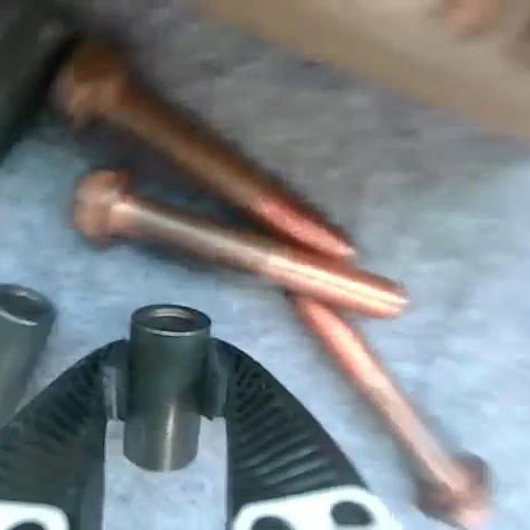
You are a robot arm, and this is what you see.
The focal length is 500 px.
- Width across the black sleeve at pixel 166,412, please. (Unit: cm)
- 2.6 centimeters
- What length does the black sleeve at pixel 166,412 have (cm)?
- 3.8 centimeters
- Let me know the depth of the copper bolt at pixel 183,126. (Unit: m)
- 0.109 meters
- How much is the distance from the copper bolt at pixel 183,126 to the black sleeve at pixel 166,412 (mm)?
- 63 millimeters
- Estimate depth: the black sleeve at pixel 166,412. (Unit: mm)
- 112 millimeters
